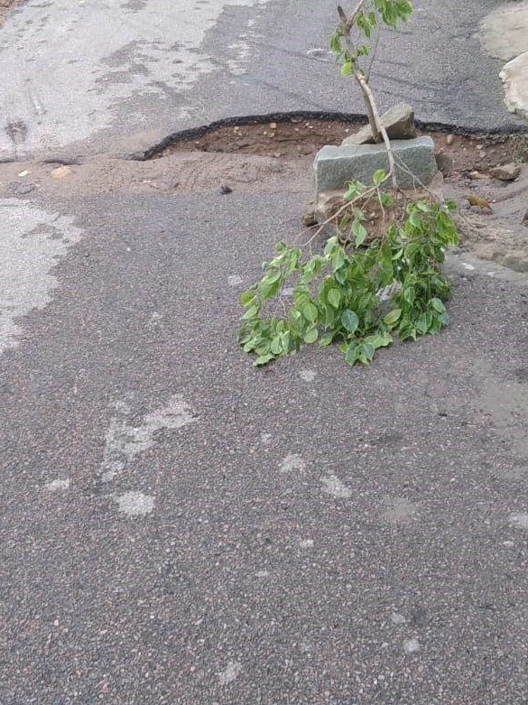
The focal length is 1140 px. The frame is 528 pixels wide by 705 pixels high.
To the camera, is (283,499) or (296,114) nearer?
(283,499)

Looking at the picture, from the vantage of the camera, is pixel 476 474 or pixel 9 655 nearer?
pixel 9 655

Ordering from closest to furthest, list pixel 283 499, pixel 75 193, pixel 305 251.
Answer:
pixel 283 499 < pixel 305 251 < pixel 75 193

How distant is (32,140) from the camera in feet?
20.2

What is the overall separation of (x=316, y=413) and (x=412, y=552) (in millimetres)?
760

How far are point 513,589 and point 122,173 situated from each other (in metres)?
3.55

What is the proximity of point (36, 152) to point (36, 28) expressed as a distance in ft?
8.61

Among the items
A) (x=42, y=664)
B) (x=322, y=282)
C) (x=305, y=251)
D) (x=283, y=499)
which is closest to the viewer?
(x=42, y=664)

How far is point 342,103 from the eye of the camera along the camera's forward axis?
640 cm

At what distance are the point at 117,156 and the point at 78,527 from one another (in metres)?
3.19

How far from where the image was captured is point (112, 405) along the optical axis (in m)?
3.68

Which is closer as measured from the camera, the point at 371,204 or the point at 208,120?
the point at 371,204

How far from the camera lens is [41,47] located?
25.6ft

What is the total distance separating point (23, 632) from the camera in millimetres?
2722

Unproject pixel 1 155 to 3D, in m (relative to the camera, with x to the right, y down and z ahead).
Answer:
(-1.38, -1.03, 6.01)

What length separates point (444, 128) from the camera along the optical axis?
5991 millimetres

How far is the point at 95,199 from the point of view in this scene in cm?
539

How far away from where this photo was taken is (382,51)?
721 cm

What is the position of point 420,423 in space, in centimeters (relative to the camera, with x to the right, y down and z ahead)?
(47, 21, 343)

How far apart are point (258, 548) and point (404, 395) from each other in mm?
871

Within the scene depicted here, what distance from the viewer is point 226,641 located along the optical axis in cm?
264

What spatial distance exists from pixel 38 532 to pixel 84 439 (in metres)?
0.47

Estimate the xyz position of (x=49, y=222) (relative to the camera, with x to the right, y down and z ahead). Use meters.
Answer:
(-0.97, -0.58, 5.16)
